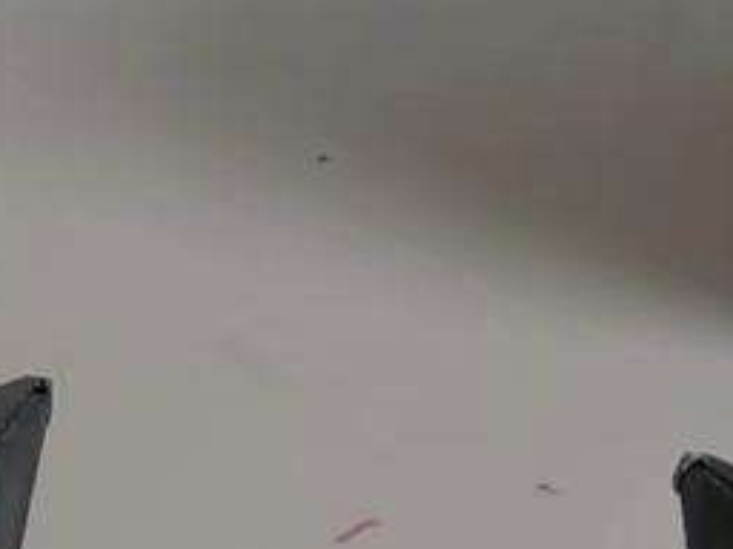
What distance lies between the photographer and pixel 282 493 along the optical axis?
0.590 ft

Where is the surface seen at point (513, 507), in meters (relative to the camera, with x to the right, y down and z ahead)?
(0.023, 0.037, 0.177)

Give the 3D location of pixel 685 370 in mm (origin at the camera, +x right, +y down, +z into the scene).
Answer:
(56, 17, 202)

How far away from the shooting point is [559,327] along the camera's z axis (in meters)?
0.210

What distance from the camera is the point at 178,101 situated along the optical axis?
0.276 meters

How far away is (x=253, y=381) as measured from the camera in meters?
0.200

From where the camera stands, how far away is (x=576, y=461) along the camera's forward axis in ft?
0.605

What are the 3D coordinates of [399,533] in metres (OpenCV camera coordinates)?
(0.005, 0.040, 0.173)

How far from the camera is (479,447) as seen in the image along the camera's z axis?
0.187 meters

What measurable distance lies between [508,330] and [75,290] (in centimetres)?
8.4

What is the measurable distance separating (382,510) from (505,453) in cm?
2.4

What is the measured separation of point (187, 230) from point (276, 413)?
5.6 centimetres

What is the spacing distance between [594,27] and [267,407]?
15.5cm

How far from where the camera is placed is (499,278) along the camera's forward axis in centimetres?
22.0

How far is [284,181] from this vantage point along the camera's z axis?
246 millimetres

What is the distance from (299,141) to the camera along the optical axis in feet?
0.848
